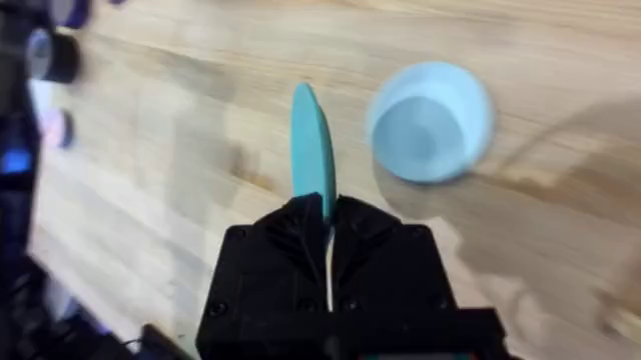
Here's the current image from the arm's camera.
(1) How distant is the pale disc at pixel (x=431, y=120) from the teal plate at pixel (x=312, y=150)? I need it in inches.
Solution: 7.2 inches
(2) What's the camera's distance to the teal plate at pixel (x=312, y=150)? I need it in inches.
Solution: 8.1 inches
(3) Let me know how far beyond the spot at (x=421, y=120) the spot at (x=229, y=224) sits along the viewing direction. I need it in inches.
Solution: 5.8 inches
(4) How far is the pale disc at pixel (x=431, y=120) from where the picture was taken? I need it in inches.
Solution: 13.7 inches
